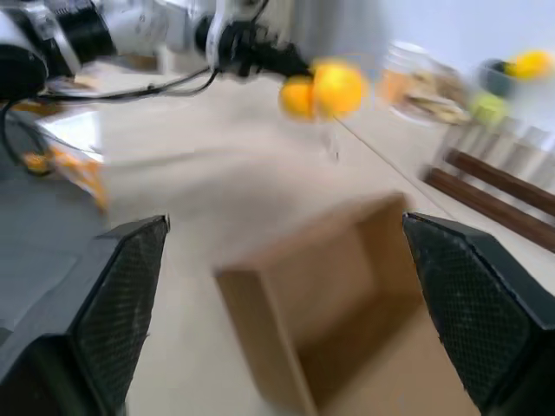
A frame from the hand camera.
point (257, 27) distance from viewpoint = 35 cm
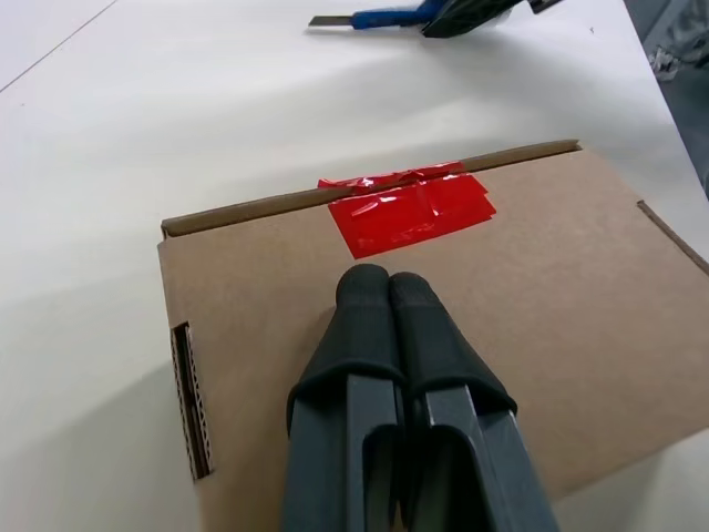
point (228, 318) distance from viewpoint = 10 cm
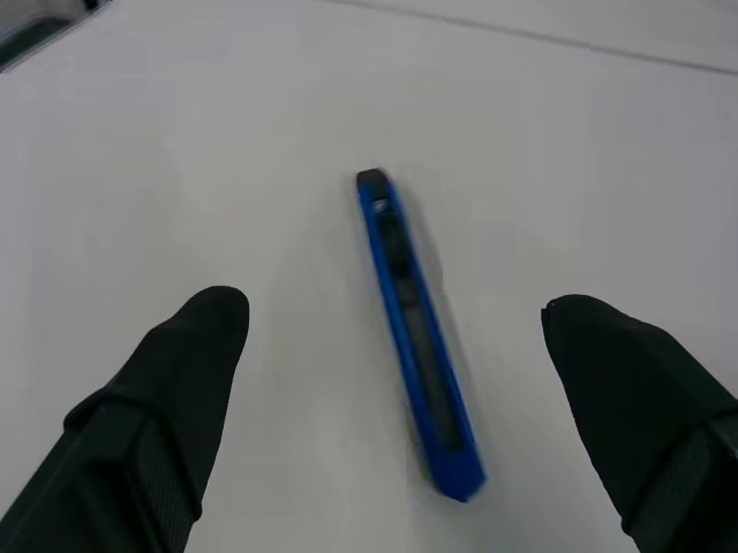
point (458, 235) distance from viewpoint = 18 cm
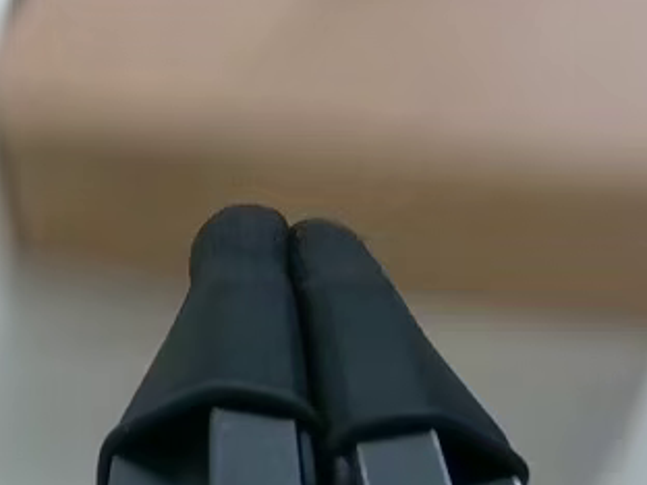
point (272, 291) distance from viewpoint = 8 cm
